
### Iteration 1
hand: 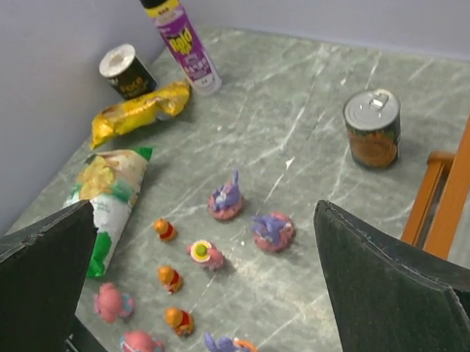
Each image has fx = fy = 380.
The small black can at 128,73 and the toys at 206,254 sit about 0.482 m from each other.

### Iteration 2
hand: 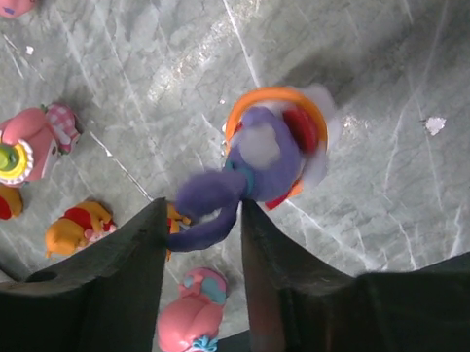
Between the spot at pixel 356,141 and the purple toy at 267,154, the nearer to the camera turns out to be the purple toy at 267,154.
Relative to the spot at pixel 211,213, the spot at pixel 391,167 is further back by 0.067 m.
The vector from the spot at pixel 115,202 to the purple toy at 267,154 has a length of 0.175 m.

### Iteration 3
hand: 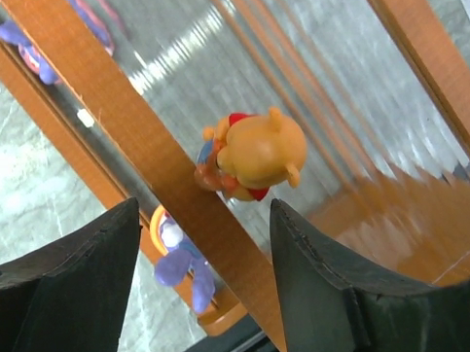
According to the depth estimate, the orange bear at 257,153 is 0.112 m from the camera.
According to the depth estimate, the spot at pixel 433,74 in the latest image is 0.165 m from the camera.
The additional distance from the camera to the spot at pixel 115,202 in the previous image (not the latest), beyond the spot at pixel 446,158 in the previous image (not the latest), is 0.090 m.
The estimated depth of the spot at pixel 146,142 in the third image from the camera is 0.145 m.
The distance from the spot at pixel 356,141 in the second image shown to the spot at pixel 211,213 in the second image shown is 0.103 m.
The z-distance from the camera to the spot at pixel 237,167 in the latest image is 0.118 m.
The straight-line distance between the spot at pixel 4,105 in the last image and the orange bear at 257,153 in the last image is 0.243 m.
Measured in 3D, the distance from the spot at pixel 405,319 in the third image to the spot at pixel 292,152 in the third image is 0.070 m.
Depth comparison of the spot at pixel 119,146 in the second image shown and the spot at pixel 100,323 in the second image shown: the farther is the spot at pixel 119,146 in the second image shown.
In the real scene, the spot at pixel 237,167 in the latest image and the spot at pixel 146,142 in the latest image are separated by 0.045 m, point to point.
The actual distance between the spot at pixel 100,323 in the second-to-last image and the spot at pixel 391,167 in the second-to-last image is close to 0.173 m.
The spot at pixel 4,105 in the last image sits 0.272 m from the camera.
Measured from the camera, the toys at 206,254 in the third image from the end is 0.565 m away.
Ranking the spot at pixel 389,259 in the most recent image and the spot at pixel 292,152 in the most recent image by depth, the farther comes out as the spot at pixel 389,259 in the most recent image.
